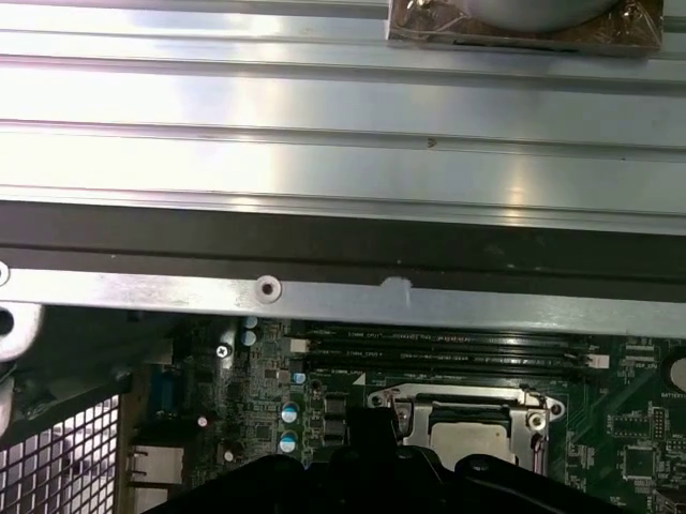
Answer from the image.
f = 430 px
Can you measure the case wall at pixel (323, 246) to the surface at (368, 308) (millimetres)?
Approx. 14 mm.
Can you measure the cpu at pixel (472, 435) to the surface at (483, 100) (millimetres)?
Approx. 190 mm.
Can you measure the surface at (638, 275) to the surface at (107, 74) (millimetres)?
Approx. 287 mm.
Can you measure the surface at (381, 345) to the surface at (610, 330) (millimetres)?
Approx. 151 mm.
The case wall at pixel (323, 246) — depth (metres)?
Approx. 0.075 m.
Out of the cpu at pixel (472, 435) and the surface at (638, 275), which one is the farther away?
The cpu at pixel (472, 435).
